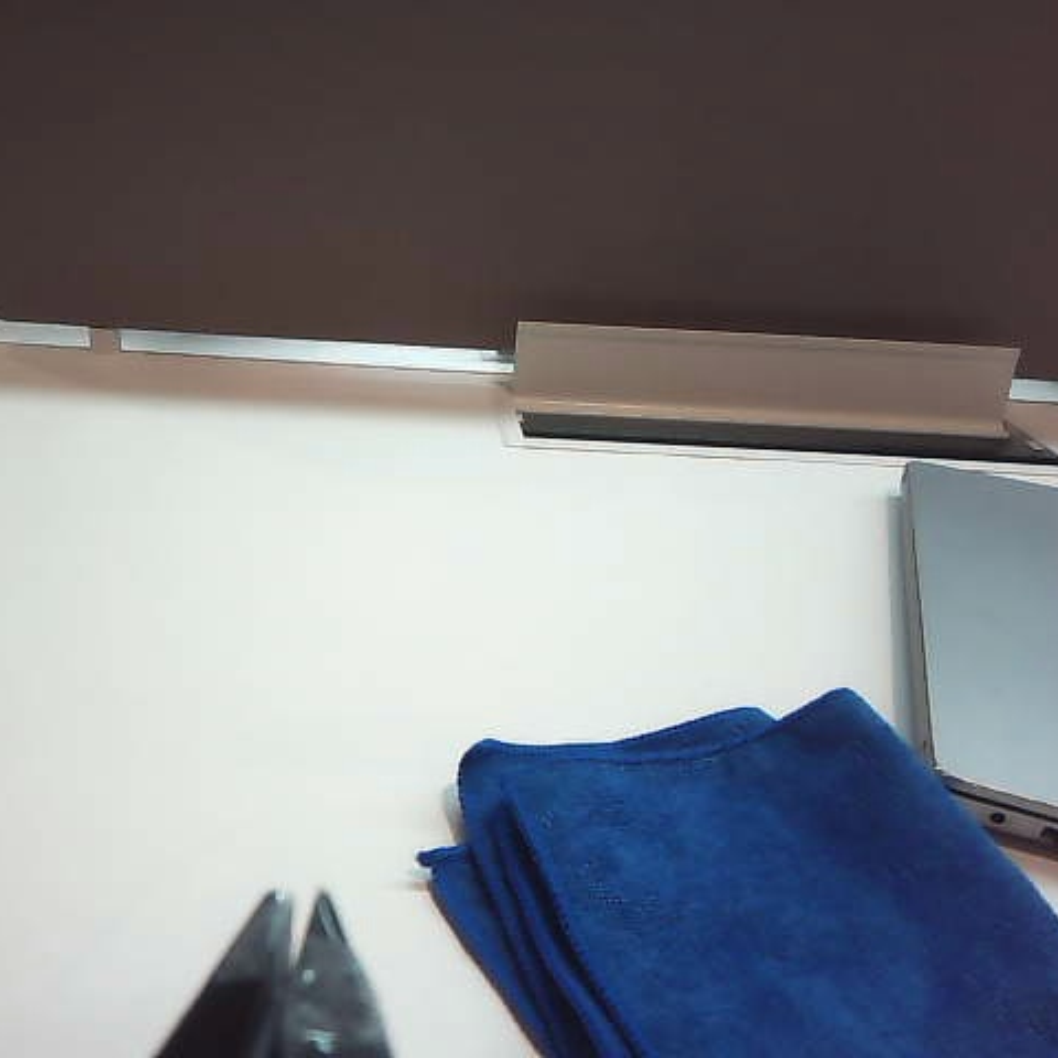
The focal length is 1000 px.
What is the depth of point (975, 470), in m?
0.660
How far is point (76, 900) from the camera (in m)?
0.302
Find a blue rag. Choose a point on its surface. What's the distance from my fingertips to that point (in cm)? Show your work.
Where the fingertips would meet: pixel (297, 932), depth ≈ 9.5 cm
Blue rag: pixel (774, 884), depth ≈ 30.6 cm
Forward = object depth − fingertip depth = 30.6 − 9.5 = 21.1 cm
Right of the fingertips ≈ 12.4 cm
Down from the fingertips ≈ 6.9 cm
Total distance = √(forward² + right² + down²) = √(21.1² + 12.4² + 6.9²) = 25.4 cm
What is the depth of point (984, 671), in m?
0.406
